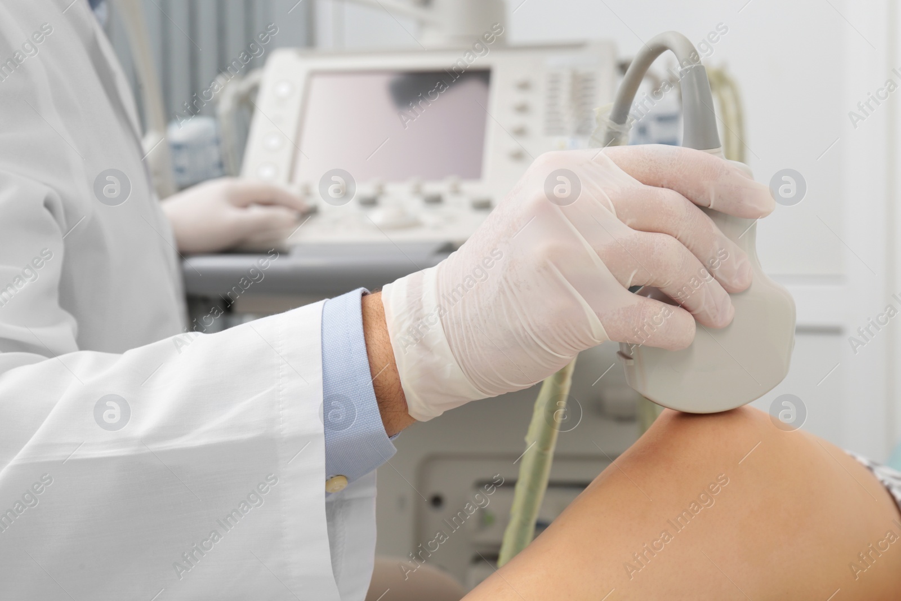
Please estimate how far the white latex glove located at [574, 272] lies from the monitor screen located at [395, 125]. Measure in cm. 53.4
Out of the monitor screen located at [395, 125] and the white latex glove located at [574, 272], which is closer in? white latex glove
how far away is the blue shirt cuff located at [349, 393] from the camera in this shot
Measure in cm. 42.2
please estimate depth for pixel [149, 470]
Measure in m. 0.406
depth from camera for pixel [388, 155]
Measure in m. 0.892
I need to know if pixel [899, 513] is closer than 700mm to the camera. Yep
